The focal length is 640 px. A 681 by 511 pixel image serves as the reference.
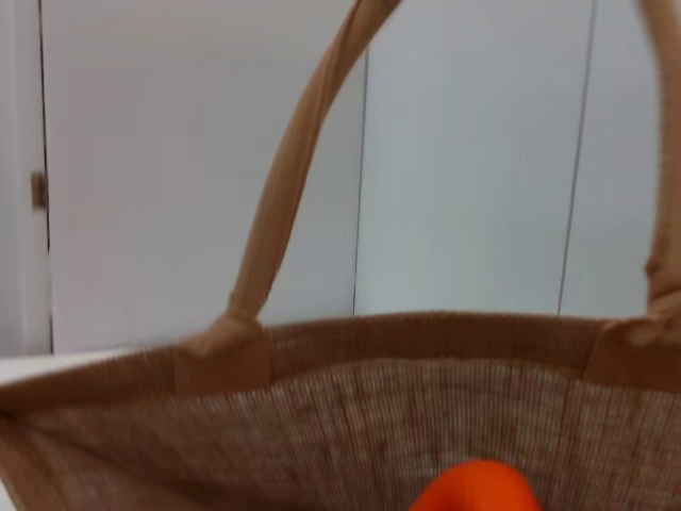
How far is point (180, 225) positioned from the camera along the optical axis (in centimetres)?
83.3

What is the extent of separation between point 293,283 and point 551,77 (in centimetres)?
47.4

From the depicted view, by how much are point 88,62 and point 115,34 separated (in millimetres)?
44

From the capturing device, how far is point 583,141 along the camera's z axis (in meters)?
0.53

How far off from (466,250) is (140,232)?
40.6 centimetres

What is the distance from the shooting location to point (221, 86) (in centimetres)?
80.6

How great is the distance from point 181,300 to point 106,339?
10.3cm

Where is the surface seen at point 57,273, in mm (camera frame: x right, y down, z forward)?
(-350, 19, 786)

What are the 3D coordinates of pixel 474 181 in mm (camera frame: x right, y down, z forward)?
(132, -79, 674)

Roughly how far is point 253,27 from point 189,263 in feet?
1.02

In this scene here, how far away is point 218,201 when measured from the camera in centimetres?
84.7

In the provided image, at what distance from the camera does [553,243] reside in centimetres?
58.1

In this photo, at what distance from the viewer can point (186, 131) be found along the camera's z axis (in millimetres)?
803

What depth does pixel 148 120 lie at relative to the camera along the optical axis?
0.78 m

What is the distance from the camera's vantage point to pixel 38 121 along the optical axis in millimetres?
730

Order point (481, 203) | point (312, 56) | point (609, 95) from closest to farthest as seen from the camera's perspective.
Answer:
point (609, 95)
point (481, 203)
point (312, 56)

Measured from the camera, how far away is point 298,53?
84.0cm

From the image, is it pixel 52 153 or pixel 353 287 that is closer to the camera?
pixel 52 153

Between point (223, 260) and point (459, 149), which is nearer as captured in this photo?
point (459, 149)

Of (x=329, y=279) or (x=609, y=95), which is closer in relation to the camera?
(x=609, y=95)

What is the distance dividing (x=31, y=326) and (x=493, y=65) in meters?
0.61

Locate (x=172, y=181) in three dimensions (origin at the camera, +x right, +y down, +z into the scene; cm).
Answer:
(-22.0, -9.5, 81.3)

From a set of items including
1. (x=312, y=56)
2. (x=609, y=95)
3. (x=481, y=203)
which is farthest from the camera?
(x=312, y=56)
